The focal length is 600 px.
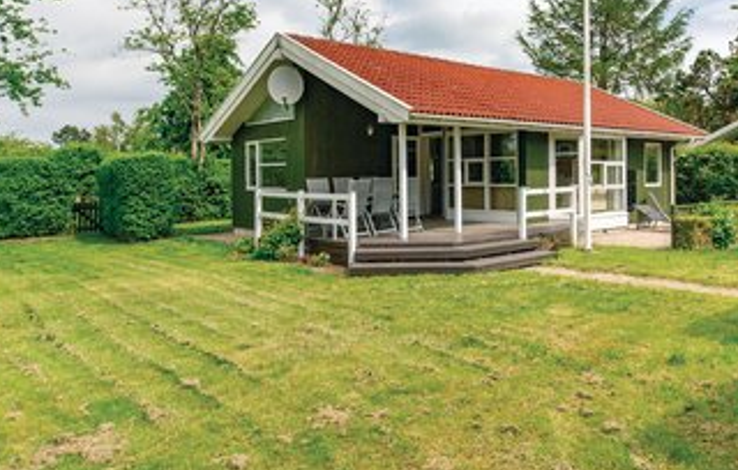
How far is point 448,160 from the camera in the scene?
14.6 m

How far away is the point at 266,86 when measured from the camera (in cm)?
1406

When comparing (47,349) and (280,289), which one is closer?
(47,349)

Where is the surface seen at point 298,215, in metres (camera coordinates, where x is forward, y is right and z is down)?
(12.52, -1.36, -0.44)

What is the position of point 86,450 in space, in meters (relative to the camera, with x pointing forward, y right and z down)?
(4.25, -1.79, 1.38)

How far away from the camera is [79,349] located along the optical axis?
6.68 m

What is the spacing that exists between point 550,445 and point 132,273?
31.1 feet

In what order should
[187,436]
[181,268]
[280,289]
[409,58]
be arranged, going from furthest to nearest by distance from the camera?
[409,58]
[181,268]
[280,289]
[187,436]

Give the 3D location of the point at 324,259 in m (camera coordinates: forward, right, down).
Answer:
(11.79, -0.79, 0.43)

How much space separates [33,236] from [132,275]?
31.3 feet

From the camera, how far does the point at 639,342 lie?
5.83 m

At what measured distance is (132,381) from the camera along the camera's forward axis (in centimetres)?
557

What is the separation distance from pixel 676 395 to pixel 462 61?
15.0m

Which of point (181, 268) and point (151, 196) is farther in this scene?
point (151, 196)

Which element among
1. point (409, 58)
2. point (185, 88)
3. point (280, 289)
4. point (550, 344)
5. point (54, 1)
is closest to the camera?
point (550, 344)

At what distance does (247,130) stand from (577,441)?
13.3 metres

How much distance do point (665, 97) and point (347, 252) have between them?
109ft

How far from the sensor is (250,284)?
10.1 meters

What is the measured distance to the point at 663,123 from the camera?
1751cm

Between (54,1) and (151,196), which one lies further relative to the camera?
(54,1)

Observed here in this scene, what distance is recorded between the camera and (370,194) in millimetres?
12427

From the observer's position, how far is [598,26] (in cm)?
3521

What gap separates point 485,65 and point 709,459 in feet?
52.9
